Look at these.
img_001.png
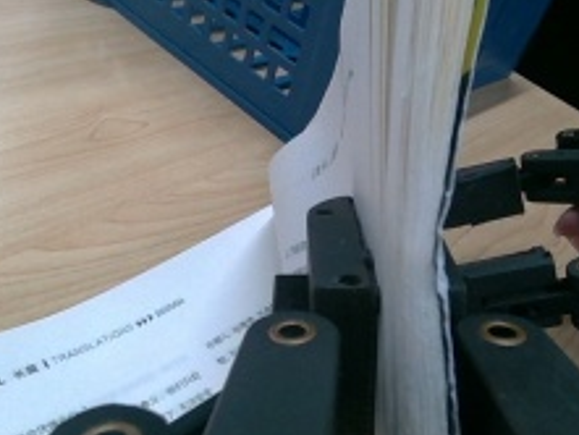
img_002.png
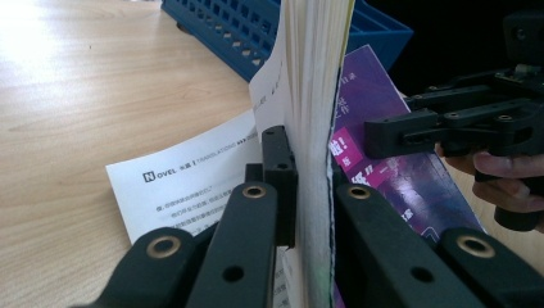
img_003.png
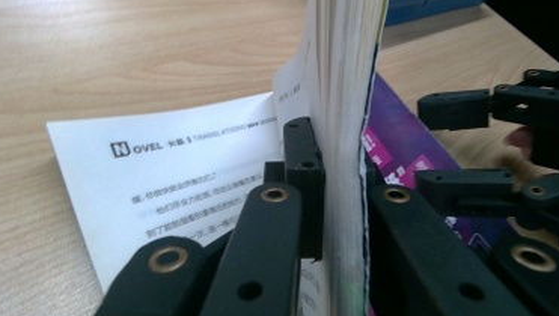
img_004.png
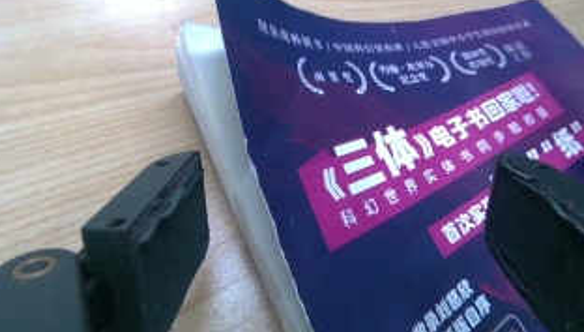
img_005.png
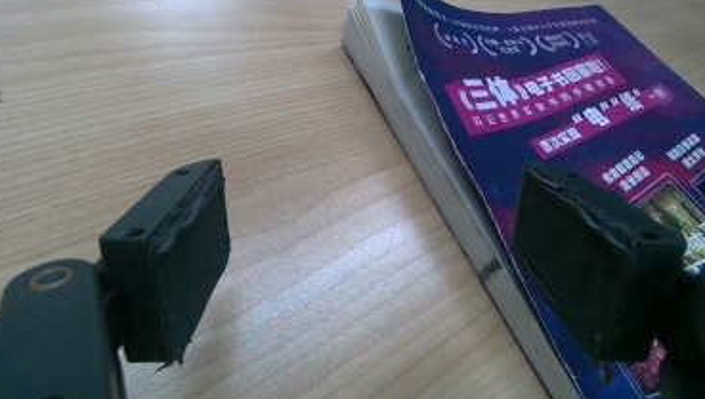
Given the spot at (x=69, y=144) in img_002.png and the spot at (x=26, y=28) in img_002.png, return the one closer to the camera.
The spot at (x=69, y=144) in img_002.png.
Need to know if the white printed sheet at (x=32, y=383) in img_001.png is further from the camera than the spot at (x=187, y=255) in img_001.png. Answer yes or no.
No.
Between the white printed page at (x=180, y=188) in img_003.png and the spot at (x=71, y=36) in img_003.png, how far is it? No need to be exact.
Approximately 10 centimetres.
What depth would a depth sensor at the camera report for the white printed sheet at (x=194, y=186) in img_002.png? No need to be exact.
Approximately 19 centimetres.
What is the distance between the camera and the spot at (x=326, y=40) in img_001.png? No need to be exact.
Approximately 27 centimetres.
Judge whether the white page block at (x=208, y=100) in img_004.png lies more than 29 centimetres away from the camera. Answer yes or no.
No.
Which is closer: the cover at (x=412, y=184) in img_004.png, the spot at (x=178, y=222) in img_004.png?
The spot at (x=178, y=222) in img_004.png.
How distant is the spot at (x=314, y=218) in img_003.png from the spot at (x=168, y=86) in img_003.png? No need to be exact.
Approximately 12 centimetres.
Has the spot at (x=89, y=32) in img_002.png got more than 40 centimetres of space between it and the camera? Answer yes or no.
No.
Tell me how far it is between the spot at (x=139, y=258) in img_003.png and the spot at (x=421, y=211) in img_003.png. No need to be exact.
Approximately 6 centimetres.
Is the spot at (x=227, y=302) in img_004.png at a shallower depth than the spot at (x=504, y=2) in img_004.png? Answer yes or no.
Yes.
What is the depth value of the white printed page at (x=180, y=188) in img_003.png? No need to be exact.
Approximately 14 centimetres.
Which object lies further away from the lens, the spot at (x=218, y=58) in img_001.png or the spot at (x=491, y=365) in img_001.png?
The spot at (x=218, y=58) in img_001.png.
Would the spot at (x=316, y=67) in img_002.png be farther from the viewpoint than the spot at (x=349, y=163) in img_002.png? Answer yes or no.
No.
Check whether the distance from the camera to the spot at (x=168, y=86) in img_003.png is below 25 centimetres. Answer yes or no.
Yes.
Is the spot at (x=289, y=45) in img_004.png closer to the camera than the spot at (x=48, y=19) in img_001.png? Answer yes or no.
Yes.
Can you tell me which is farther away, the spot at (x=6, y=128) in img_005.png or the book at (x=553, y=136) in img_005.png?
The book at (x=553, y=136) in img_005.png.
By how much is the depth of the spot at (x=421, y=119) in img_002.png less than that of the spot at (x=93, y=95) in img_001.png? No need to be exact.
14 centimetres.
